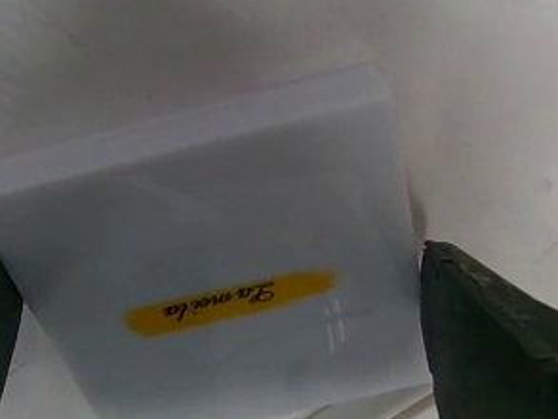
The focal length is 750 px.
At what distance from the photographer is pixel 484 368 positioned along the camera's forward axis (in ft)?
0.362

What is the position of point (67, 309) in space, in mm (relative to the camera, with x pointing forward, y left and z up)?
(144, 41, -19)

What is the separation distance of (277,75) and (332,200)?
25 mm

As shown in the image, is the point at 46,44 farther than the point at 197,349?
No

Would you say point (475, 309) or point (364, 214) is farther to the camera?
point (364, 214)

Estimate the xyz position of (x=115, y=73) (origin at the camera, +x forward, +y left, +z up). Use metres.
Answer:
(0.126, 0.028, 0.023)

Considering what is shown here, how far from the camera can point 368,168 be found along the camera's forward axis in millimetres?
132

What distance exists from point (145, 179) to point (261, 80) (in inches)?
1.05

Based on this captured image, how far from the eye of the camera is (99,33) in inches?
4.76

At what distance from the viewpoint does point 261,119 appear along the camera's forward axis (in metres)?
0.127

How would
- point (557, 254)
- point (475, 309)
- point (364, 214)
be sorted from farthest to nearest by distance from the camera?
point (557, 254), point (364, 214), point (475, 309)

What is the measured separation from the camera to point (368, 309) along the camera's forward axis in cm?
15.2

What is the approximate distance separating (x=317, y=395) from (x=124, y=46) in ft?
0.285

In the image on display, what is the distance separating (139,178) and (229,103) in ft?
0.067

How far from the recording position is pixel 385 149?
130 millimetres

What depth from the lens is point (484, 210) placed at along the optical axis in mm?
153

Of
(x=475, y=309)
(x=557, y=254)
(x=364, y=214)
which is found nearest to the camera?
(x=475, y=309)

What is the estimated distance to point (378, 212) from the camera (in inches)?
5.42

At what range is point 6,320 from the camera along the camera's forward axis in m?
0.140

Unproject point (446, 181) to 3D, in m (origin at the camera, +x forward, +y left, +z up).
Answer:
(0.148, -0.033, 0.006)

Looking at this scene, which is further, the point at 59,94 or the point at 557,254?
the point at 557,254

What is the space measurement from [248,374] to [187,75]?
6.6 cm

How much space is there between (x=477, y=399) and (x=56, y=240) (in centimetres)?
7.7
